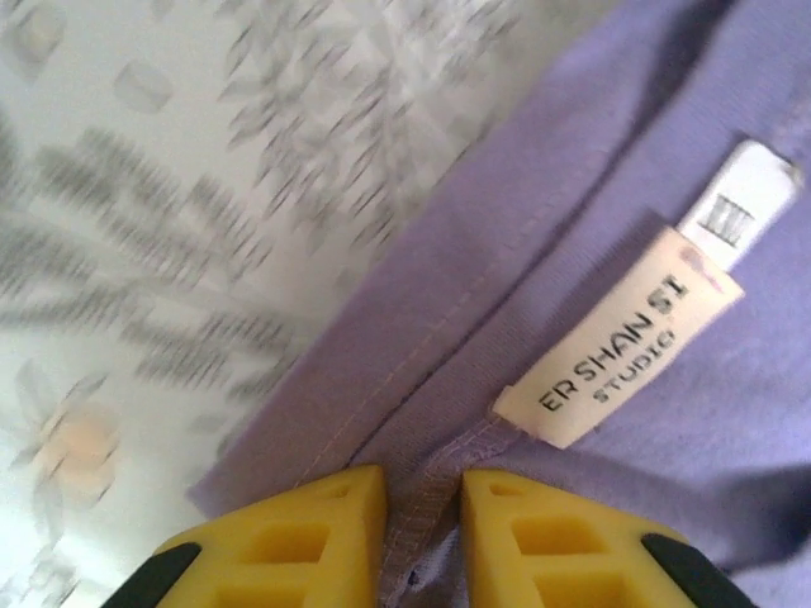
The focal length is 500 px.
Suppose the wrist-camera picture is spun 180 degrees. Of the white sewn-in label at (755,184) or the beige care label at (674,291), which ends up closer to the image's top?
The beige care label
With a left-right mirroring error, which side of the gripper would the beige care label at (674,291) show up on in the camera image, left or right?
Left
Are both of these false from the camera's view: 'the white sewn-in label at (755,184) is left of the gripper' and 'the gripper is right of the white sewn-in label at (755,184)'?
Yes
